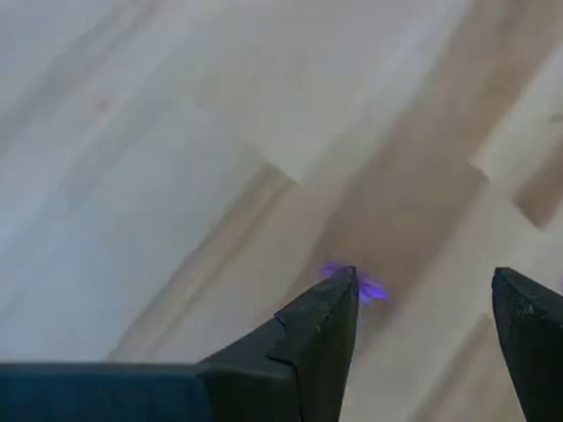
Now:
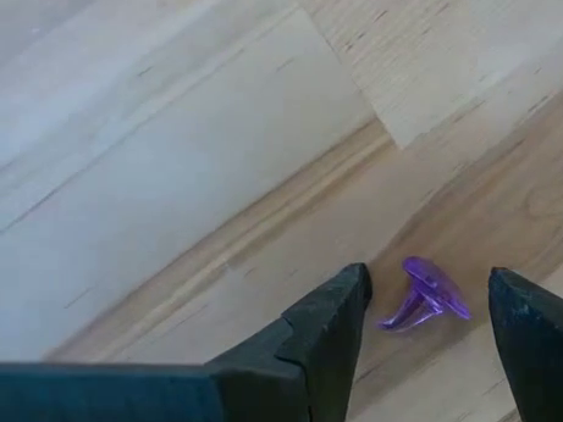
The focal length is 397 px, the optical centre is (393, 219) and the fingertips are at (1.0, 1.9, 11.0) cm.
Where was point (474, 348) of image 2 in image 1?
[406, 321]
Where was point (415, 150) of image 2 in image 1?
[310, 179]
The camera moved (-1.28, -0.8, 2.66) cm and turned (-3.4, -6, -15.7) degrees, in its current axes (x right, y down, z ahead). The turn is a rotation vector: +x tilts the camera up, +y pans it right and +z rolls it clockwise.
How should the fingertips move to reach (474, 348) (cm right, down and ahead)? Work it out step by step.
Match in image 1: (406, 321)
Lens distortion: small
With the camera's turn undone = (406, 321) rotated by (3.4, 6, 15.7) degrees = (422, 302)
Shift in x = 422 - 474 = -52 px
Pixels from centre = 422 - 393 = 29 px
Depth = (focal length * move right - pixels from centre * move ahead) / shift = (397 * (-1.28) - 29 * 2.66) / (-52) = (-508.16 - 77.14) / (-52) = -585.3 / (-52) = 11.3 cm
Right of the camera = (x - centre x) * depth / focal length = (474 - 393) * 11.3 / 397 = 2.3 cm
Down from the camera = (y - centre y) * depth / focal length = (348 - 219) * 11.3 / 397 = 3.7 cm
Offset = (right, down, depth) - fingertips = (2.3, 3.7, 11.3) - (1.0, 1.9, 11.0) = (1.3, 1.8, 0.3) cm
Between the fingers? maybe
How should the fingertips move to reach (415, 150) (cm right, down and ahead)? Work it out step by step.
Match in image 1: (310, 179)
Lens distortion: small
With the camera's turn undone = (310, 179) rotated by (3.4, 6, 15.7) degrees = (369, 141)
Shift in x = 369 - 415 = -46 px
Pixels from centre = 369 - 393 = -24 px
Depth = (focal length * move right - pixels from centre * move ahead) / shift = (397 * (-1.28) - (-24) * 2.66) / (-46) = (-508.16 - (-63.84)) / (-46) = -444.32 / (-46) = 9.7 cm
Right of the camera = (x - centre x) * depth / focal length = (415 - 393) * 9.7 / 397 = 0.5 cm
Down from the camera = (y - centre y) * depth / focal length = (150 - 219) * 9.7 / 397 = -1.7 cm
Offset = (right, down, depth) - fingertips = (0.5, -1.7, 9.7) - (1.0, 1.9, 11.0) = (-0.5, -3.6, -1.3) cm
Between the fingers? no
